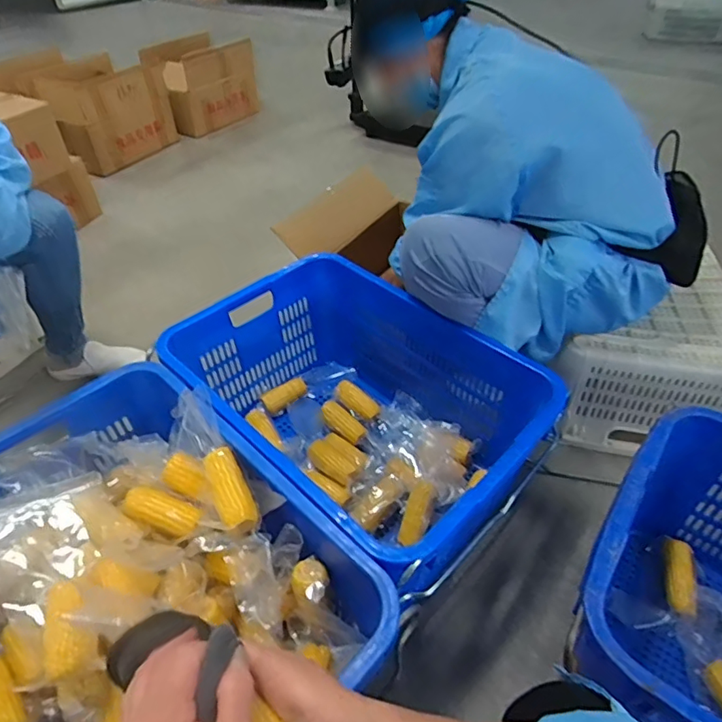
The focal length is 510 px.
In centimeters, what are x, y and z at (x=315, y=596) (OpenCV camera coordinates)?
(-5.7, 29.7, 65.8)

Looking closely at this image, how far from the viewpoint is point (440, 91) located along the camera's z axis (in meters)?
0.86

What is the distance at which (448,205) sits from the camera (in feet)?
2.90

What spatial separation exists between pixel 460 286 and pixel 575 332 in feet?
0.95

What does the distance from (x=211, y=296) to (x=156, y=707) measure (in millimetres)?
1371

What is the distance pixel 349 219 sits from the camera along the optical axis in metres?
1.38

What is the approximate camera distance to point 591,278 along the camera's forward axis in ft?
2.78

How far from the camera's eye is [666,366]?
973mm

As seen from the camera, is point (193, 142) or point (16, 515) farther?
point (193, 142)

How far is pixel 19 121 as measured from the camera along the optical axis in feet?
4.70

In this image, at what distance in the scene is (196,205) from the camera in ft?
6.43

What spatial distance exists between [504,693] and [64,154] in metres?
1.80

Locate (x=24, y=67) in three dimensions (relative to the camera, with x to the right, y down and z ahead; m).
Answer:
(-1.387, -1.211, 2.094)

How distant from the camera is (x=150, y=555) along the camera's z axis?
65.4 cm

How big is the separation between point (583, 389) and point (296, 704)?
86.9 centimetres

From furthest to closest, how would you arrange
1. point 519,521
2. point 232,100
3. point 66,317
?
point 232,100 > point 66,317 > point 519,521

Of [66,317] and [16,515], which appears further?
[66,317]

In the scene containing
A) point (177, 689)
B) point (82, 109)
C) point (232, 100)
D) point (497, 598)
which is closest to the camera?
point (177, 689)

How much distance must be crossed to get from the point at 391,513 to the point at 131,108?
1.93 m

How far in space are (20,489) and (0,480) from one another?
0.03m

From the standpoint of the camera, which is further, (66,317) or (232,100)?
(232,100)

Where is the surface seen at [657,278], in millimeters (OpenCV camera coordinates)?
(536, -149, 911)

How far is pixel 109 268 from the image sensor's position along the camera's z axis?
58.30 inches
